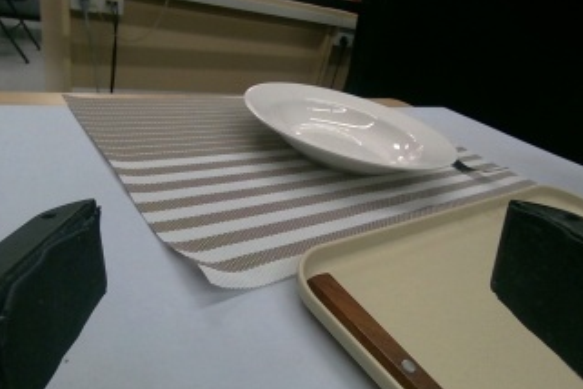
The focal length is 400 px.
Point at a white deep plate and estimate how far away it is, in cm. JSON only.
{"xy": [347, 131], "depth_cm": 44.9}
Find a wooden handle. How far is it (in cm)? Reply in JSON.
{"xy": [413, 377], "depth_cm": 16.3}
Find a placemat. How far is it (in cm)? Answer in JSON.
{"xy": [235, 200], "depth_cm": 28.1}
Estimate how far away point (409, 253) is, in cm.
26.4
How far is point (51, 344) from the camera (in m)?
0.071
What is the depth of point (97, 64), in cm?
141.2
